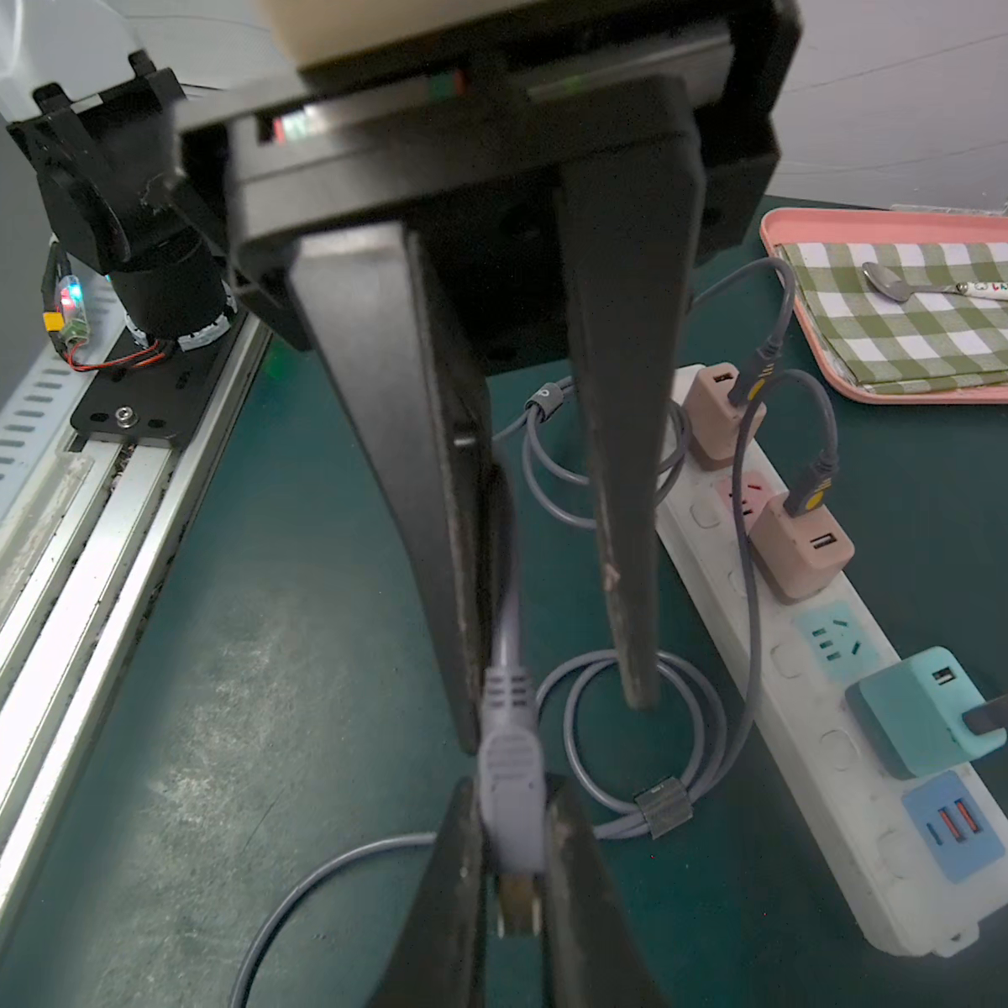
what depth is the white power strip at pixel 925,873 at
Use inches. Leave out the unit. 9.7
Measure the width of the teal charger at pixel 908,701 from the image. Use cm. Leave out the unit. 5.0
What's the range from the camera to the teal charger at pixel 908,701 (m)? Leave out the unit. 0.247
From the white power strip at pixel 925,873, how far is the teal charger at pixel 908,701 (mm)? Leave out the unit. 70
